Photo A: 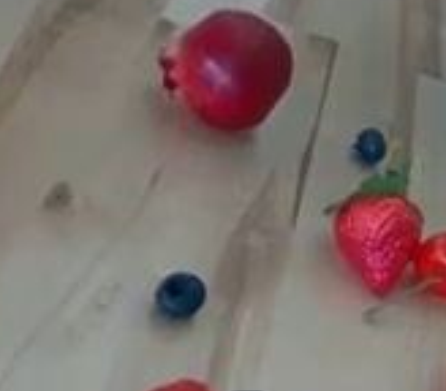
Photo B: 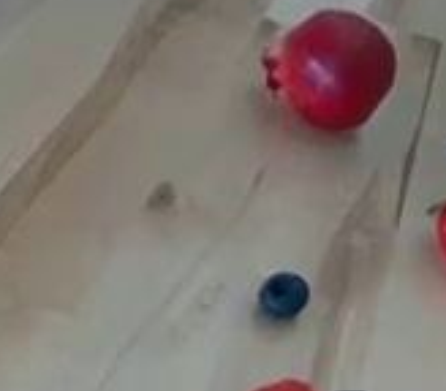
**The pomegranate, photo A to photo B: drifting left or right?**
right

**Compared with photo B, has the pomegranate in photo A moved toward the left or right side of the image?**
left

